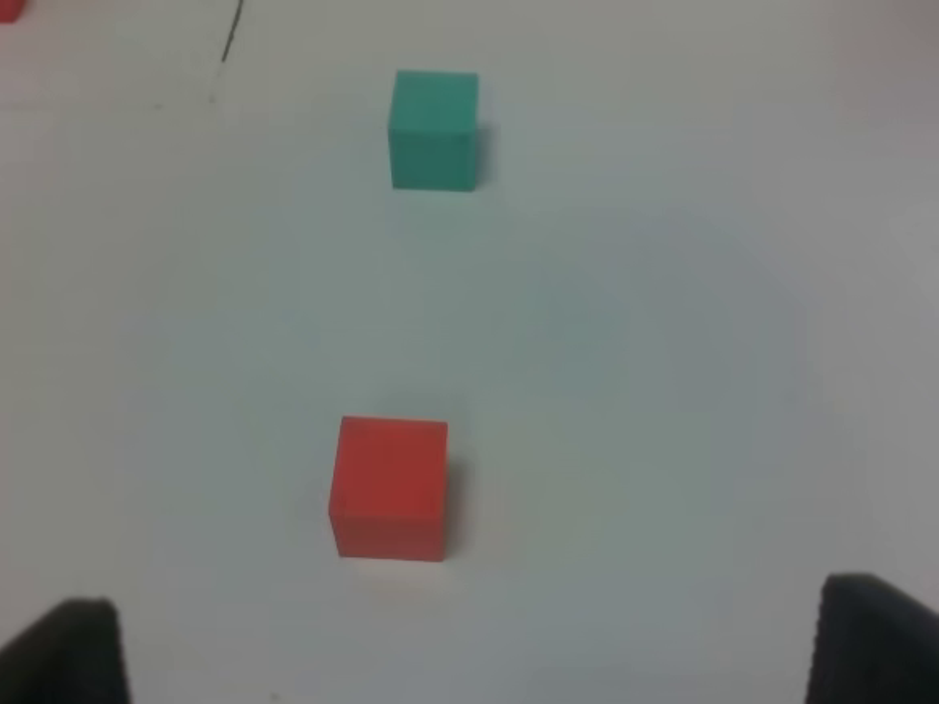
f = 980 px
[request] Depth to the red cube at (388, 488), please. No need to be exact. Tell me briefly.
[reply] I'd say 353 millimetres.
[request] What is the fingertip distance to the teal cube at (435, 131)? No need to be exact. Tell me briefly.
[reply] Around 370 millimetres to the teal cube at (435, 131).
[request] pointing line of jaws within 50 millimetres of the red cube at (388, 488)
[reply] no
